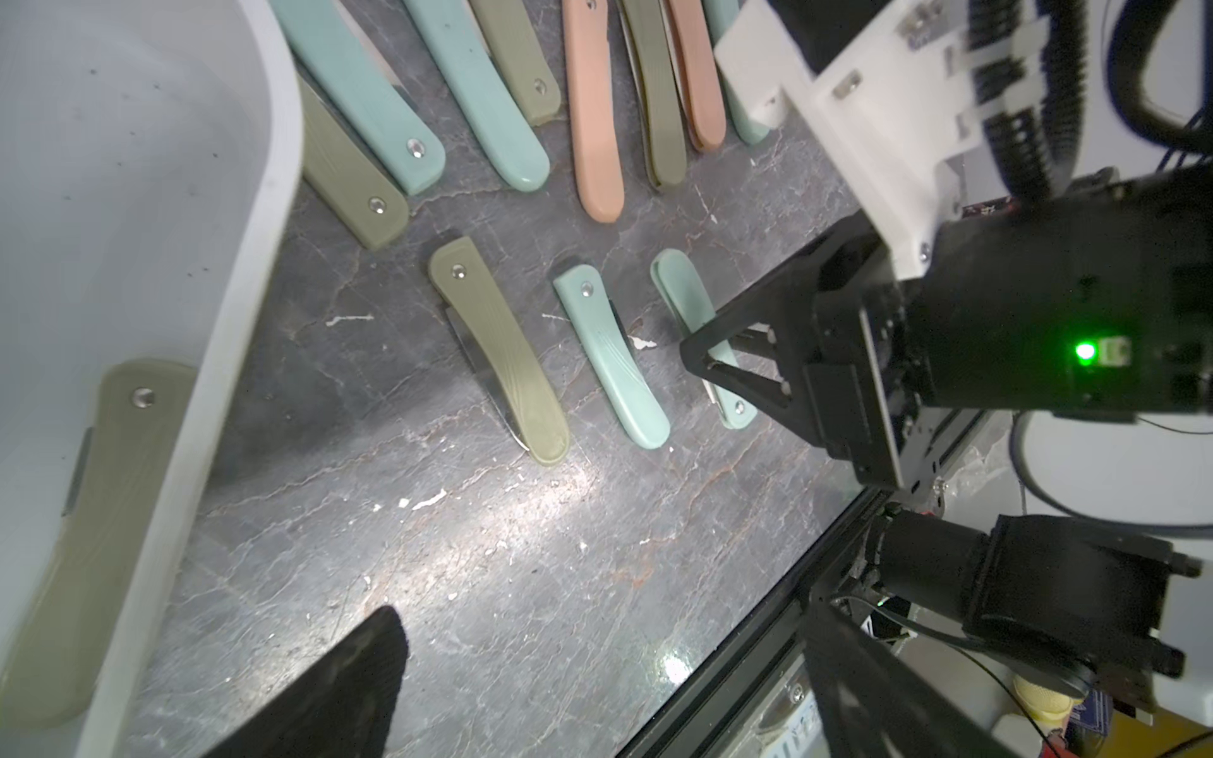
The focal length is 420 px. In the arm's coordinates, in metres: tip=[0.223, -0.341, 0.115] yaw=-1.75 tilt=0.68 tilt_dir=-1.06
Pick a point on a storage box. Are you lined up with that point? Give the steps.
Storage box: pixel (262, 197)
Where the gripper would land if it went straight down: (472, 496)
Gap right in the image ~ -0.061 m
Gap up in the image ~ 0.090 m
Image right, in the arm's axes = (cos(yaw), sin(yaw)) = (cos(-1.75), sin(-1.75)) = (-0.178, -0.984)
Image up, in the arm's axes = (-sin(yaw), cos(yaw)) = (0.984, -0.178)
Move = gap right * image right + gap up * image up = -0.061 * (-0.178, -0.984) + 0.090 * (0.984, -0.178) = (0.099, 0.044) m
Target = tip + move = (0.223, -0.341) + (0.099, 0.044) = (0.322, -0.297) m
Length of the move = sqrt(0.099**2 + 0.044**2) = 0.108 m
Lined up (within 0.02 m)? 0.108 >= 0.02, so no
